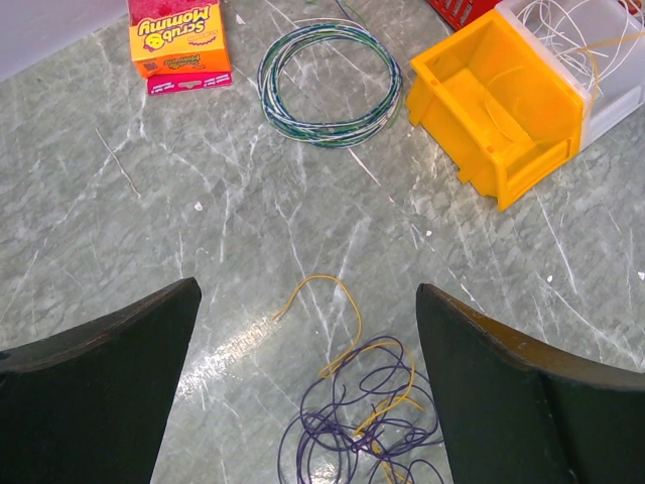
Input: For alignment with the yellow bin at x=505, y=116, what lateral step should the arm take?
Output: right: 8.9 inches
Input: How far across, left or right, is the sponge box at x=182, y=42 from the jaws?
Output: left: 6.1 inches
Input: Forward gap along the gripper's axis between gripper tips and the sponge box at x=182, y=42?
Output: 14.7 inches
Input: Along the approach direction, how far must the gripper still advance to reach the yellow bin?
Output: 13.6 inches
